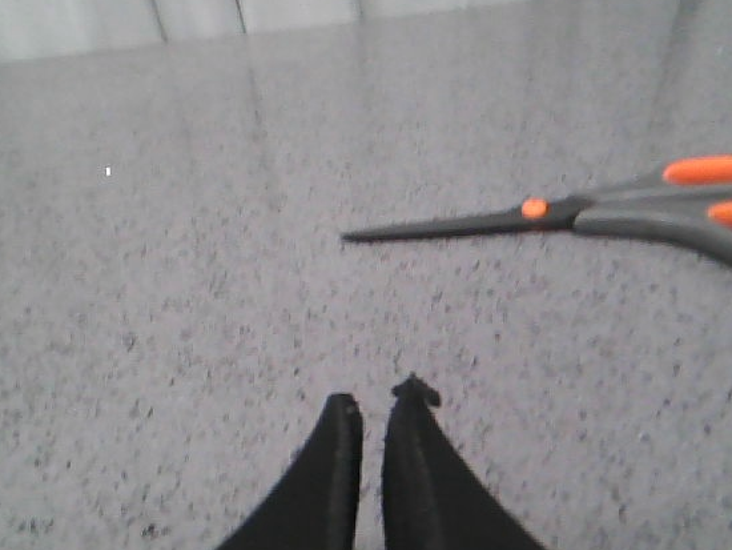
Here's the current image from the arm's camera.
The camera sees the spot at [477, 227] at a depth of 0.269 m.
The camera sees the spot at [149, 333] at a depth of 0.239 m.
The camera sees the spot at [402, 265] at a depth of 0.258 m.
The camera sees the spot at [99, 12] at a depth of 0.578 m.
